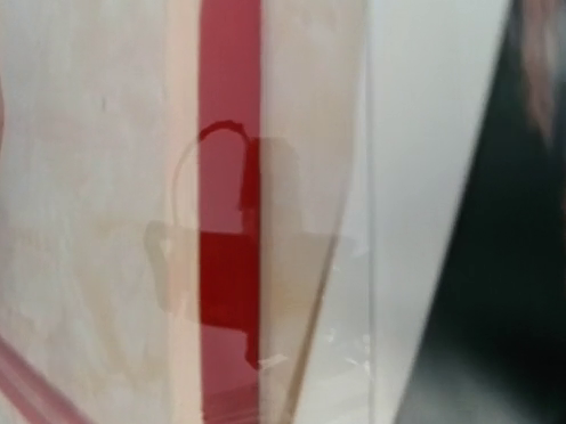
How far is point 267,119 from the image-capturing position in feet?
0.476

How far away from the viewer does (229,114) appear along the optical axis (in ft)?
0.503

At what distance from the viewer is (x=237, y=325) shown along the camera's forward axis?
0.157 meters

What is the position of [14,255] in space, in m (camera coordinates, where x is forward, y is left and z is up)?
(0.313, 0.153, -0.025)

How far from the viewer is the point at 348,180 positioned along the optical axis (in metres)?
0.127

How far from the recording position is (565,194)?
89 millimetres

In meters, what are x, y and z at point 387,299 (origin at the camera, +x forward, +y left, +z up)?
(0.118, -0.021, -0.018)

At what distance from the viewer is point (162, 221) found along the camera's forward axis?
18.9 centimetres

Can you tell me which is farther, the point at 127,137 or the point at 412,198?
the point at 127,137

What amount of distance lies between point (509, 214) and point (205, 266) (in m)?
0.088

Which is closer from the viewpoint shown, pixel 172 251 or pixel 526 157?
pixel 526 157

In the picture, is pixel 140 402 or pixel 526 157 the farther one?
pixel 140 402

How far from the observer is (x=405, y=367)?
115 mm

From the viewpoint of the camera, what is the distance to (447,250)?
106 mm

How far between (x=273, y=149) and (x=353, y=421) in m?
0.068

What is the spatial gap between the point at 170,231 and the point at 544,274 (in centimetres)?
12.0

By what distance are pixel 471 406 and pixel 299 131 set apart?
2.85 inches

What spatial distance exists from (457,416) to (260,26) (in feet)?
0.336

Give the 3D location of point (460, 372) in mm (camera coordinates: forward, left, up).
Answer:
(106, -34, -31)

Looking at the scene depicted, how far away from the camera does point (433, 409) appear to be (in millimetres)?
111

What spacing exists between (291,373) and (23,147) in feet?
0.690

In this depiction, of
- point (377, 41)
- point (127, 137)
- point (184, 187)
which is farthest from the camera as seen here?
point (127, 137)

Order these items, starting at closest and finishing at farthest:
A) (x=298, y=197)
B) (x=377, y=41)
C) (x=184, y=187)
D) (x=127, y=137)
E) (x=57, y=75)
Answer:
(x=377, y=41) < (x=298, y=197) < (x=184, y=187) < (x=127, y=137) < (x=57, y=75)
